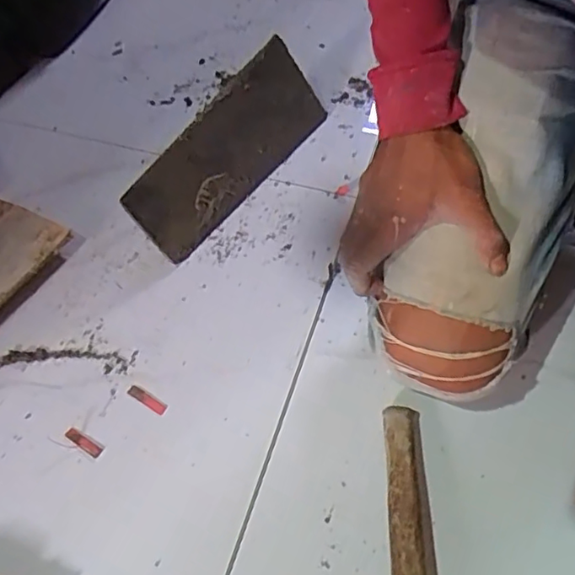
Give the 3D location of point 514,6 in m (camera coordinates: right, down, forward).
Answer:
(0.176, -0.218, 0.450)

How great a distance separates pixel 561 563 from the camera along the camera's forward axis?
0.459 metres

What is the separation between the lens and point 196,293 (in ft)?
1.999

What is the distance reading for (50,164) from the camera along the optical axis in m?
0.712

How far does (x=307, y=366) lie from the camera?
55.9 cm

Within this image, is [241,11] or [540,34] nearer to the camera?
[540,34]

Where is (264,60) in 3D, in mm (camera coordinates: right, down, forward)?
(-28, -270, 690)

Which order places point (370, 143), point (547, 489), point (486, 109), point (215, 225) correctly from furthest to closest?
1. point (370, 143)
2. point (215, 225)
3. point (547, 489)
4. point (486, 109)

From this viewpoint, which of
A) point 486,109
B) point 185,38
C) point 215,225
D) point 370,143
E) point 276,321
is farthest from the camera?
point 185,38

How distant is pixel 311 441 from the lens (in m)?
0.518

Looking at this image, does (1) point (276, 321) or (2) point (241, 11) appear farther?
(2) point (241, 11)

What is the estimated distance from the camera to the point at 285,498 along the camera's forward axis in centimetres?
49.0

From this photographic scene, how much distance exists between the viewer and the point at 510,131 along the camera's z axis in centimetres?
43.8

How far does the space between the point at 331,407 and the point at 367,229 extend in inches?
6.79

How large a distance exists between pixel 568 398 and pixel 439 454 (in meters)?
0.137

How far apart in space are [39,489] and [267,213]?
363 mm

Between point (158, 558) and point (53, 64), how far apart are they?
0.691 m

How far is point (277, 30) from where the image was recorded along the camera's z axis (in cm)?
88.9

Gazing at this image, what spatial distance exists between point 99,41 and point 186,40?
13.0 cm

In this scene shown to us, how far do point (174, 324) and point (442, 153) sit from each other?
311 mm

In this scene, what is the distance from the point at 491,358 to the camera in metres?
0.448

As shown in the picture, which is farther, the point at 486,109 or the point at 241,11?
the point at 241,11

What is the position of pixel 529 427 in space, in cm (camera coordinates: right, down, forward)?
(21.8, 12.7, 52.4)
